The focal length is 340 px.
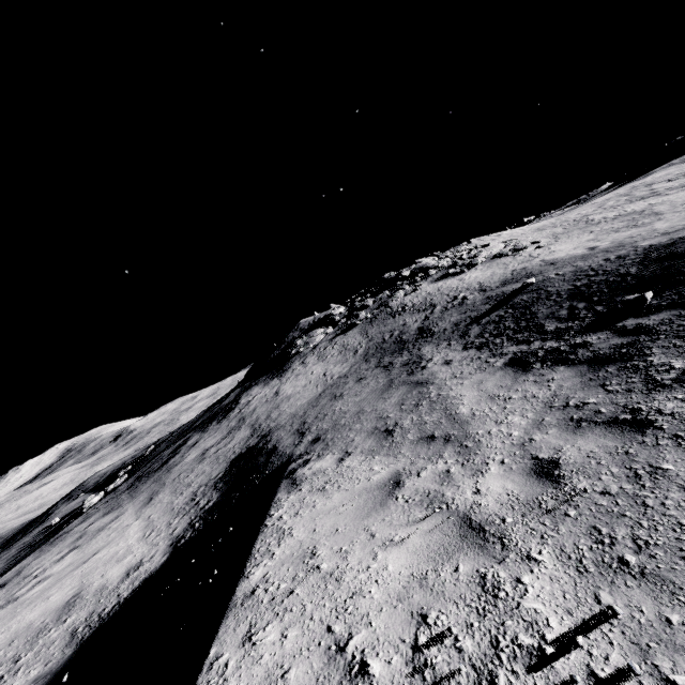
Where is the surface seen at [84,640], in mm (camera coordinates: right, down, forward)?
(-4799, 5535, 6359)

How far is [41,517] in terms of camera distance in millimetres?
62969

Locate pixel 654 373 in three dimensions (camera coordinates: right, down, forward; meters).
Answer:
(4.03, 0.39, 4.43)

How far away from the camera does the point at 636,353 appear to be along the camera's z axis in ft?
17.1

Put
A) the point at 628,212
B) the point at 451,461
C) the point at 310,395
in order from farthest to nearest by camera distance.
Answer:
the point at 628,212 > the point at 310,395 > the point at 451,461

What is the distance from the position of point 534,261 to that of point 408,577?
57.4ft

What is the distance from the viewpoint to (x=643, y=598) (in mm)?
2035

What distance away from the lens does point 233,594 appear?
3566 mm

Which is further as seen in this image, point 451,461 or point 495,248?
point 495,248

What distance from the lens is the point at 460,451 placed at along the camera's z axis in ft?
16.4

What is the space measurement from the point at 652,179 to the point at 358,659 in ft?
152

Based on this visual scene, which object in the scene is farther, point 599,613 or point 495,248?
point 495,248

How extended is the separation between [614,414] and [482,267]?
18.8 metres

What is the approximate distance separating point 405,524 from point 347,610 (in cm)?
113

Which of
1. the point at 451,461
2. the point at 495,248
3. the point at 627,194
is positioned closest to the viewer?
the point at 451,461

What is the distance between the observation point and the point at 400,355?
43.0 ft

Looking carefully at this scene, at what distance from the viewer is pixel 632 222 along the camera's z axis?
52.6 ft

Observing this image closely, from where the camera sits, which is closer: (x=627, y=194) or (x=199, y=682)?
(x=199, y=682)

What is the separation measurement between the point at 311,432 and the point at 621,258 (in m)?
10.5

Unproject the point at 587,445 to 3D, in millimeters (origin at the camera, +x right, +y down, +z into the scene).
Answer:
(2658, 1123, 3723)

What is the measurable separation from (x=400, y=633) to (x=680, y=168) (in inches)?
1810

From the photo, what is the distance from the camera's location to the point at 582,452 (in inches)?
144

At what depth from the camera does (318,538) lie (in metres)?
4.02
